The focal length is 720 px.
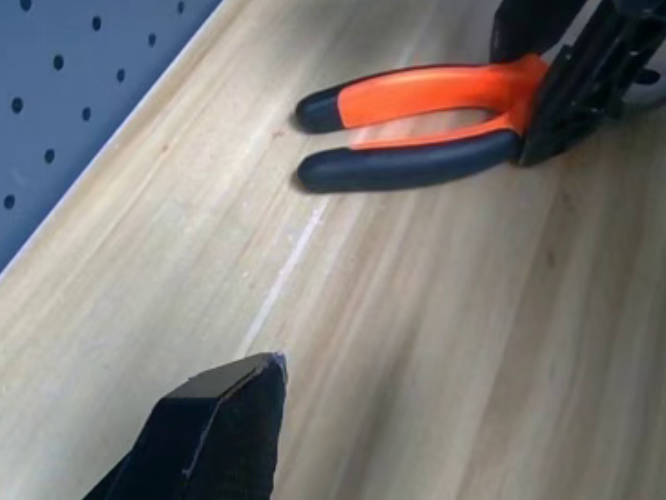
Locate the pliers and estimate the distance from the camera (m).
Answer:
(415, 99), 0.291 m

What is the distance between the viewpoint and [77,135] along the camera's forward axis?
0.30 meters

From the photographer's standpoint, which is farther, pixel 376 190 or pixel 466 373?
pixel 376 190

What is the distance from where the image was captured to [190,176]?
0.30 metres

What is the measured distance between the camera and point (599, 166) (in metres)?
0.27

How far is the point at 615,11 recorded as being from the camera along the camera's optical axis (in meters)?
0.22

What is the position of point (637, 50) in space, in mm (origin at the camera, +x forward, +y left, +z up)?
(235, -101, 67)

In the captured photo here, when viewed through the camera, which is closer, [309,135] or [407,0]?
[309,135]

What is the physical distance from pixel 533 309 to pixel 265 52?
181 millimetres

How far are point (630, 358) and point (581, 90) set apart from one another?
0.09 meters

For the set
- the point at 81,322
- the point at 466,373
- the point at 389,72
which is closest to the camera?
the point at 466,373

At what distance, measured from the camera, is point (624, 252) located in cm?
24.6

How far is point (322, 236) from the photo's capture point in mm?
269

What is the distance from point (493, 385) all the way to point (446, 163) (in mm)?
87

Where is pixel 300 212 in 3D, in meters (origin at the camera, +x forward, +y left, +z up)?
(0.278, 0.012, 0.014)

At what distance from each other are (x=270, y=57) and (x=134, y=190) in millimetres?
92

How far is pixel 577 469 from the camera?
20.1cm

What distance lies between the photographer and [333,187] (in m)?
0.27
